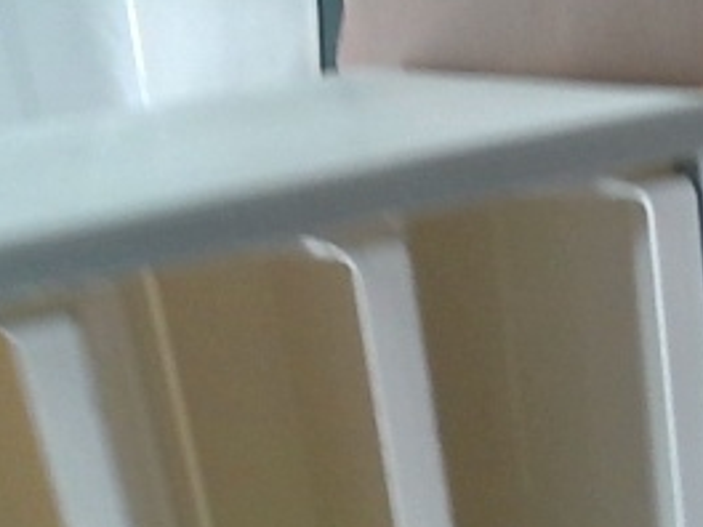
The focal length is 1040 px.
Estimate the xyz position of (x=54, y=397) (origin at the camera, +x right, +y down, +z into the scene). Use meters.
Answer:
(-0.058, 0.026, 0.209)

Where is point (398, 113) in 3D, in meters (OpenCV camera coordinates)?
(0.014, -0.043, 0.293)

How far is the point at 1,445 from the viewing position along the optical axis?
234 mm

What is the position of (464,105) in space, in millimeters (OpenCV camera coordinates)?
(31, -43, 282)

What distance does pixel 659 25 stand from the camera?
0.271 metres

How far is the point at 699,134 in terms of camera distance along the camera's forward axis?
21.6cm

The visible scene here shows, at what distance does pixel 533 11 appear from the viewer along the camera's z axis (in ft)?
1.167

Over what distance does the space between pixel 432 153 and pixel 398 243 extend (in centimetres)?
2.0

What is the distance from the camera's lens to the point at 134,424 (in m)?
0.222

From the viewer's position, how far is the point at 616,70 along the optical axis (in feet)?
0.987

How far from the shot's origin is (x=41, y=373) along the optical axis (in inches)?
8.16

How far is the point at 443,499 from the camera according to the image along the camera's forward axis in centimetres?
22.8

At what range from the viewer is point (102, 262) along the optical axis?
0.646 feet
